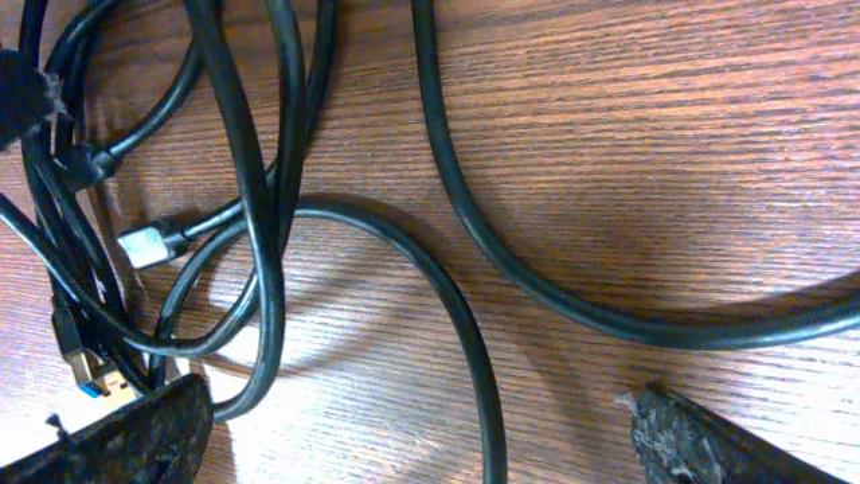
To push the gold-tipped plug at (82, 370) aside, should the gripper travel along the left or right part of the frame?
left
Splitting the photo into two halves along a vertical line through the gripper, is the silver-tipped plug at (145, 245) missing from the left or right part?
right
